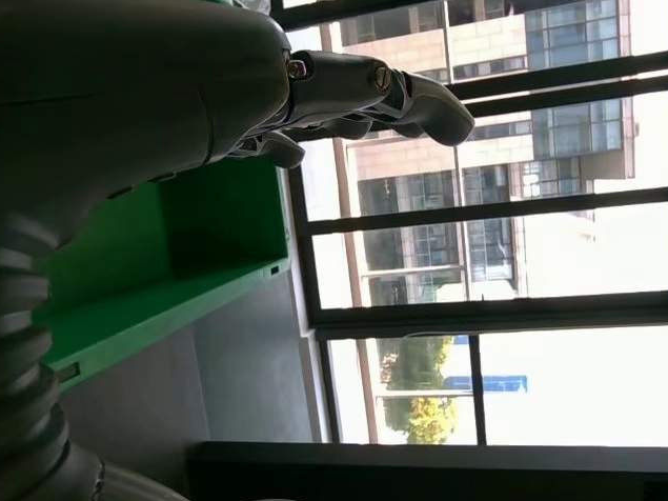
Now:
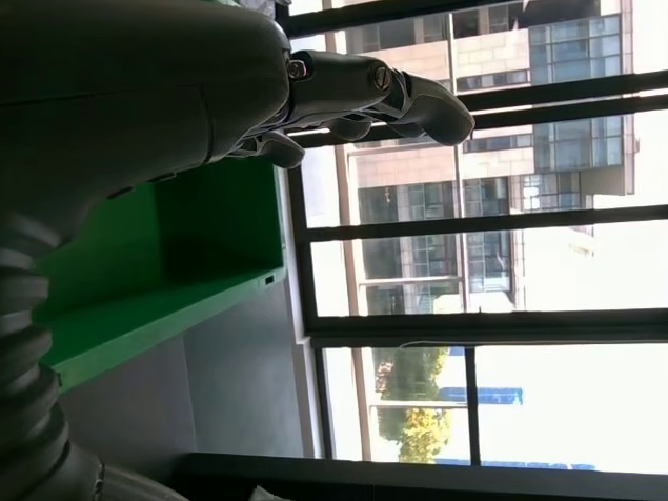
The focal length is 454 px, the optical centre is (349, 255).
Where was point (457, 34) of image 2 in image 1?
[452, 21]
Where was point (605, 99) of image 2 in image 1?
[603, 83]
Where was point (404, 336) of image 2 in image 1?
[407, 326]
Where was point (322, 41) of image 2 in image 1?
[317, 33]
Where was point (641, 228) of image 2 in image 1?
[642, 212]
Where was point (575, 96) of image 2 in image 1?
[573, 80]
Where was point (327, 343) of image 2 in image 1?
[331, 335]
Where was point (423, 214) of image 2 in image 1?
[423, 204]
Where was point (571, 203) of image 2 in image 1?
[572, 189]
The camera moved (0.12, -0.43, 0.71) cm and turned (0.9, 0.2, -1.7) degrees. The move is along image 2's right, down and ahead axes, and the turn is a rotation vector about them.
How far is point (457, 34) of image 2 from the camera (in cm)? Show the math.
In image 1: (452, 21)
Lens distortion: small
With the camera's turn undone = (452, 21) rotated by (-0.9, -0.2, 1.7) degrees = (456, 33)
Parallax in x = 456 - 457 = -1 px, too small to triangulate
Depth by eye: about 236.0 cm
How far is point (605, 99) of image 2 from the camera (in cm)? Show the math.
In image 1: (603, 83)
Lens distortion: small
With the camera's turn undone = (603, 83) rotated by (-0.9, -0.2, 1.7) degrees = (604, 99)
Parallax in x = 604 - 605 = -1 px, too small to triangulate
Depth by eye: about 217.5 cm
